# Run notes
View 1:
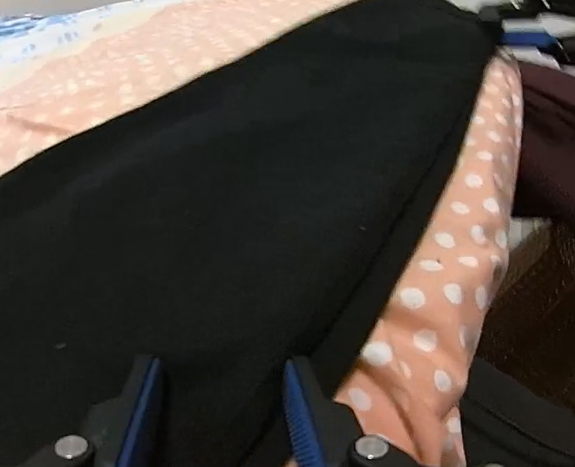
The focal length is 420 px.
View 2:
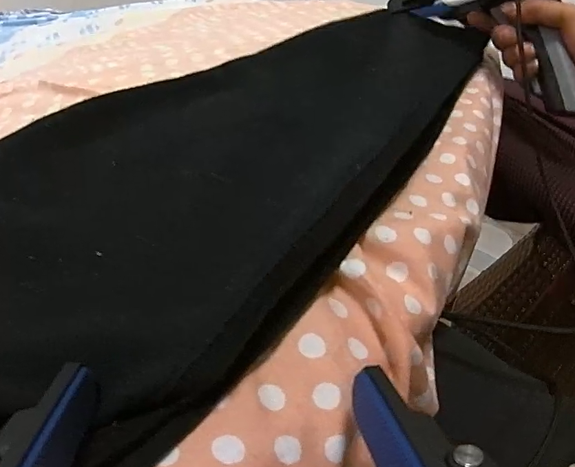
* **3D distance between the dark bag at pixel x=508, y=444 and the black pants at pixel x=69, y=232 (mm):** 246
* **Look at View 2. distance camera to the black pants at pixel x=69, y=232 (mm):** 141
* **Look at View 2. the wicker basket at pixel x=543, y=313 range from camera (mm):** 473
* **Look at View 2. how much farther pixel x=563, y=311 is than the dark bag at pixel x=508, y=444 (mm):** 265
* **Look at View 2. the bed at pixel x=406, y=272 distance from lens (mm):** 188
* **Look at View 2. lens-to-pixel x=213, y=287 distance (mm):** 142
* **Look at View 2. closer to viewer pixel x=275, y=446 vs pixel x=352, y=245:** pixel x=275, y=446
